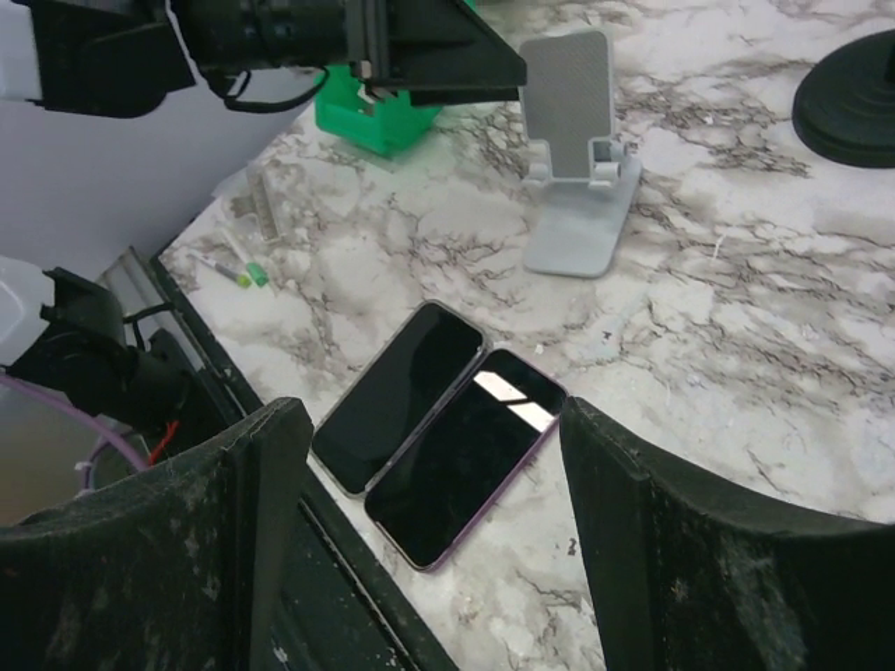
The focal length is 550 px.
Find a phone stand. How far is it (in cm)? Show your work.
Position in the image: (585, 175)
Opposite edges: (579, 33), (583, 276)
Apparent span = sqrt((583 - 579)^2 + (276 - 33)^2) = 243 px
Real span ≈ 15.5 cm
Distance = focal length * real span / apparent span = 550 * 15.5 / 243 = 35.1 cm
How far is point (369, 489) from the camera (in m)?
0.375
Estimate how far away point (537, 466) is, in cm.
34.2
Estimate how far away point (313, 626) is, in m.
0.353
